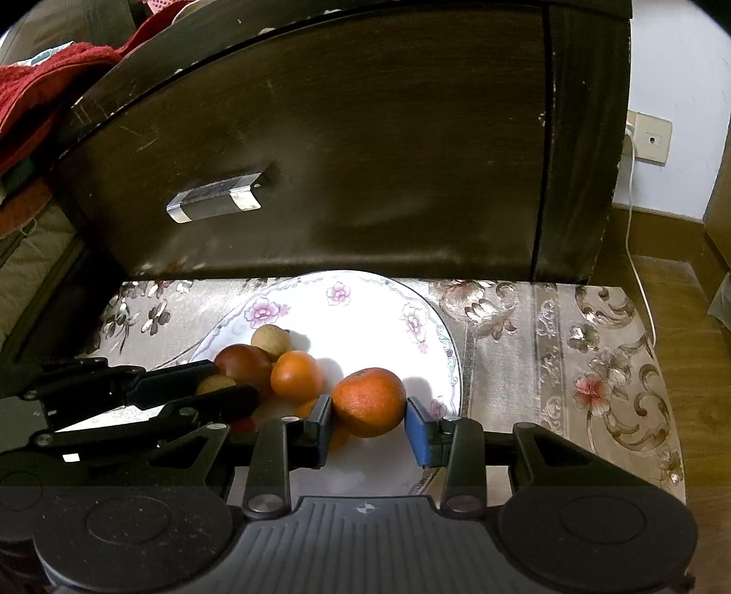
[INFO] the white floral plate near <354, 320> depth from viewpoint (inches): 8.8
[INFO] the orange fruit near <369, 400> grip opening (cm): 2.9
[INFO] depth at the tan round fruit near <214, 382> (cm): 15.6
